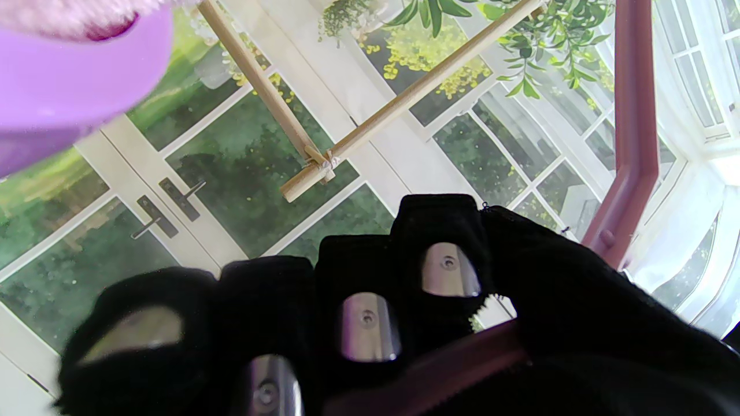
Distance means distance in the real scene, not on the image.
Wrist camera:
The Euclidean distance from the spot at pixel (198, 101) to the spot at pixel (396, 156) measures 314 millimetres.
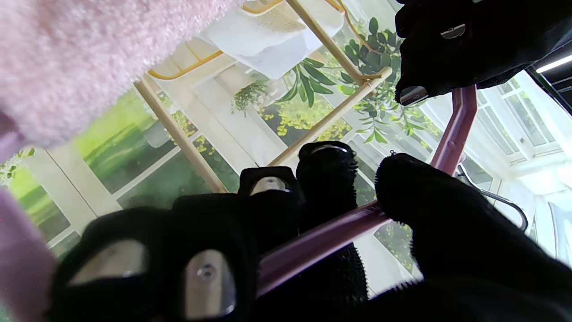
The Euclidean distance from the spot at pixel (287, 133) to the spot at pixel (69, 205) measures 462 millimetres.
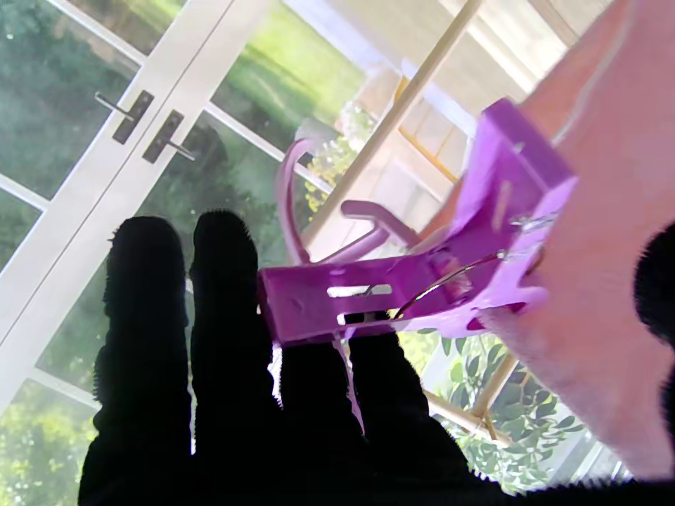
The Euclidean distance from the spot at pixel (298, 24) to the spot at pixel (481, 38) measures 264 millimetres.
